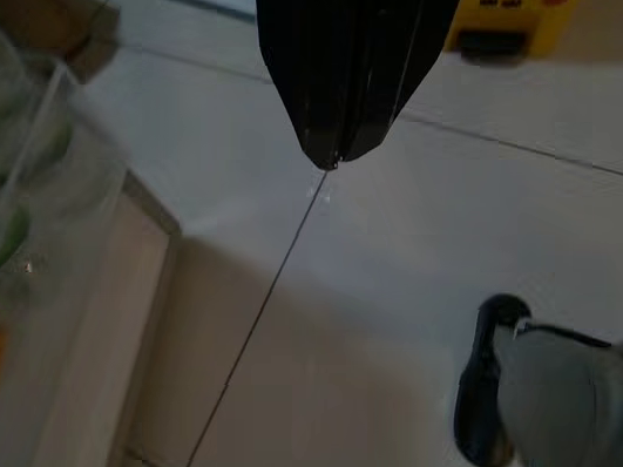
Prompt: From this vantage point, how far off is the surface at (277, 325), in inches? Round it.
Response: Looks like 25 inches.

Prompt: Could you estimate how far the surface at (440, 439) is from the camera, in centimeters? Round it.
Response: Estimated at 58 centimeters.

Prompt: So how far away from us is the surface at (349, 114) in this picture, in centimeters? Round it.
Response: Depth: 8 centimeters.

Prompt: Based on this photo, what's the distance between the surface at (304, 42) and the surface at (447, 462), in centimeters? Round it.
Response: 60 centimeters

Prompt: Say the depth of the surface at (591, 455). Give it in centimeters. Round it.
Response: Estimated at 23 centimeters.

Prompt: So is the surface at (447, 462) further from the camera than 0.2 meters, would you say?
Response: yes

